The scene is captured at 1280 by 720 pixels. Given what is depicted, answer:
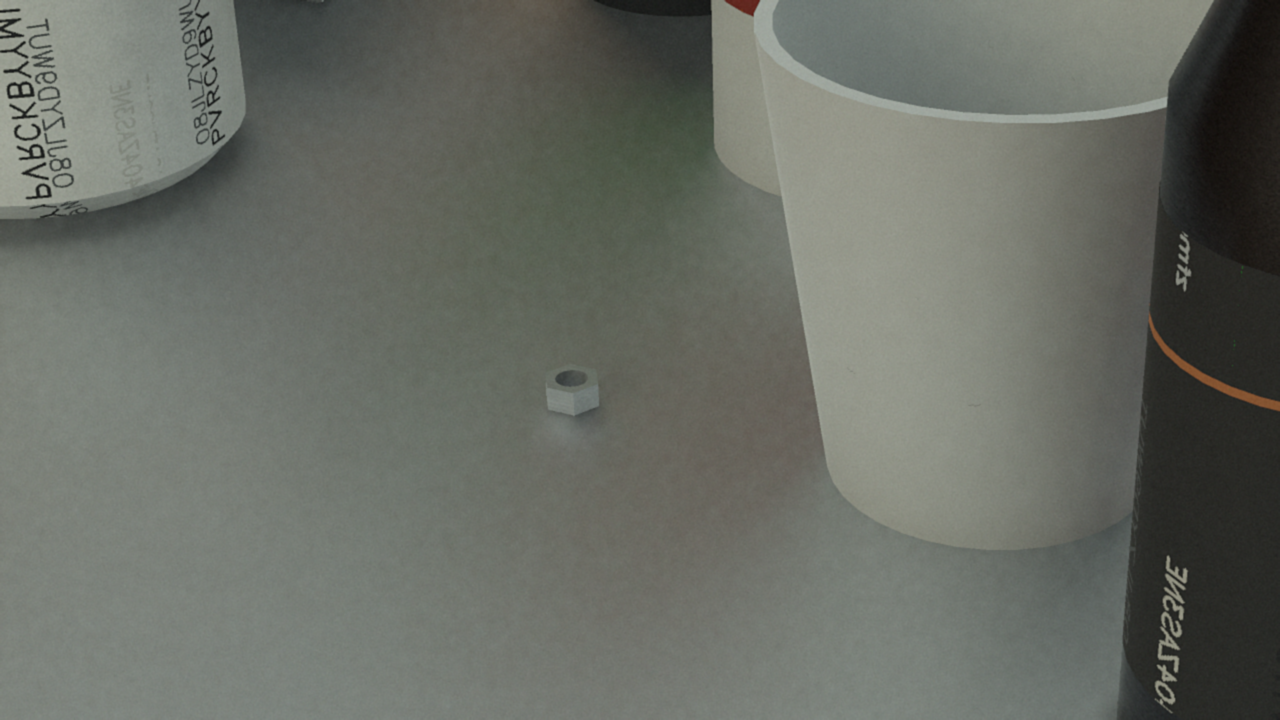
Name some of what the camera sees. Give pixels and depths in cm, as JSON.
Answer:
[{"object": "cup", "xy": [975, 249], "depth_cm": 37.0}]

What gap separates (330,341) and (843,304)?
0.419 feet

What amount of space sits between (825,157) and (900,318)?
0.029 metres

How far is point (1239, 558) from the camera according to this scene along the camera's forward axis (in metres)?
0.323

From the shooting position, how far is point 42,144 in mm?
516

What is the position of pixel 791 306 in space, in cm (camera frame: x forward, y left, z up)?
(48.4, -3.0, 1.1)

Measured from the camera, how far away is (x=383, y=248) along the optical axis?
1.682 ft

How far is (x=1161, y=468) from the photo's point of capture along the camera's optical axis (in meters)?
0.331

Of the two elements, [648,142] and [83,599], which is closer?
[83,599]

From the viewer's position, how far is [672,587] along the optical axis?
1.314 ft

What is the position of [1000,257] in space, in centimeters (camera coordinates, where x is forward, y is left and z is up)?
(37.0, -5.5, 1.6)

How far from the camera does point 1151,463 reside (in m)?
0.334

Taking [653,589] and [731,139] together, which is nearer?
[653,589]

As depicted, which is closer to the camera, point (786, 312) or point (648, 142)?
point (786, 312)

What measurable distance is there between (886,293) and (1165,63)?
7.3cm

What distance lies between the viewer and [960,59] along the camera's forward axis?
43.1cm

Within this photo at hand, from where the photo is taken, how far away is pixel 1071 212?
365mm

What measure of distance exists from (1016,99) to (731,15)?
103 mm
